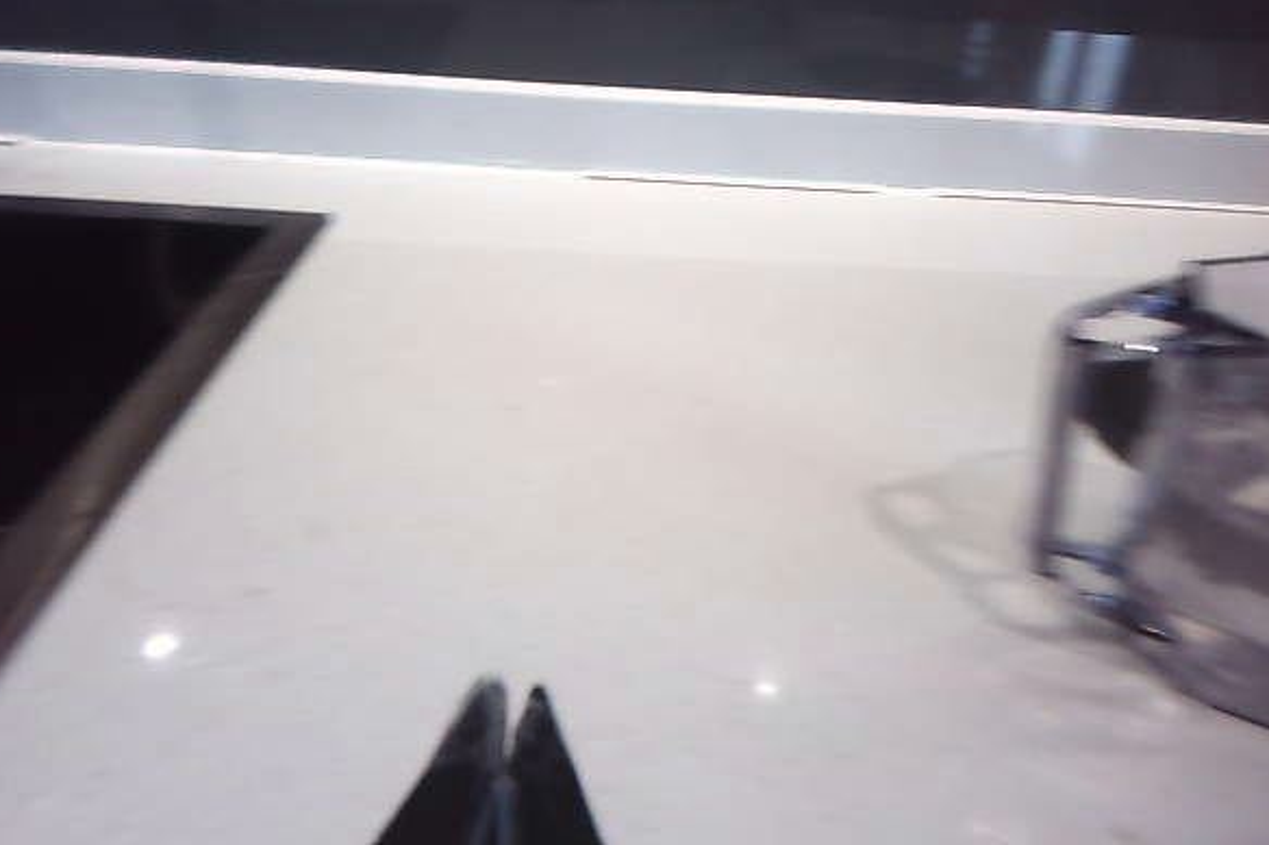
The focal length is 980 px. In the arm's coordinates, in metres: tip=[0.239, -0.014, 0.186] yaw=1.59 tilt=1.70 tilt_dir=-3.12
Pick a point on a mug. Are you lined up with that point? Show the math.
Mug: at (1189, 478)
Going straight down, the gripper lands: below the picture
Gap right in the picture ≈ 0.153 m
Gap up in the picture ≈ 0.139 m
Picture right, in the arm's axes = (cos(yaw), sin(yaw)) = (cos(1.59), sin(1.59)) = (-0.019, 1.000)
Picture up, in the arm's axes = (-sin(yaw), cos(yaw)) = (-1.000, -0.019)
Move = gap right × picture right + gap up × picture up = 0.153 × (-0.019, 1.000) + 0.139 × (-1.000, -0.019) = (-0.142, 0.150) m
Goal = tip + move = (0.239, -0.014) + (-0.142, 0.150) = (0.097, 0.136) m
Distance to move = √((-0.142)² + 0.150²) = 0.207 m
Lined up (within 0.02 m)? 0.207 ≥ 0.02, so no
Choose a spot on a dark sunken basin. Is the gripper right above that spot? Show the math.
Dark sunken basin: at (27, 392)
Going straight down, the gripper lands: below the picture
Gap right in the picture ≈ -0.207 m
Gap up in the picture ≈ 0.260 m
Picture right, in the arm's axes = (cos(yaw), sin(yaw)) = (cos(1.59), sin(1.59)) = (-0.019, 1.000)
Picture up, in the arm's axes = (-sin(yaw), cos(yaw)) = (-1.000, -0.019)
Move = gap right × picture right + gap up × picture up = -0.207 × (-0.019, 1.000) + 0.260 × (-1.000, -0.019) = (-0.256, -0.212) m
Goal = tip + move = (0.239, -0.014) + (-0.256, -0.212) = (-0.017, -0.226) m
Distance to move = √((-0.256)² + (-0.212)²) = 0.332 m
Lined up (within 0.02 m)? 0.332 ≥ 0.02, so no
